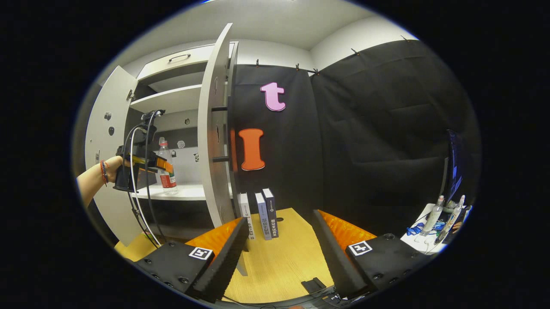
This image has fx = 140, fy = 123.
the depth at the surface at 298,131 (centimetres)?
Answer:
108.8 centimetres
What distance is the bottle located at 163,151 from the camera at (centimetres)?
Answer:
42.6 centimetres
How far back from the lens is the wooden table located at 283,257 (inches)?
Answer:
18.2 inches
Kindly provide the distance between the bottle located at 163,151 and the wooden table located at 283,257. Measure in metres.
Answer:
0.733 metres
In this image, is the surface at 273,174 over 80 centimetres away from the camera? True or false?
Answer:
true
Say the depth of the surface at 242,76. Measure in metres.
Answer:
0.970 metres
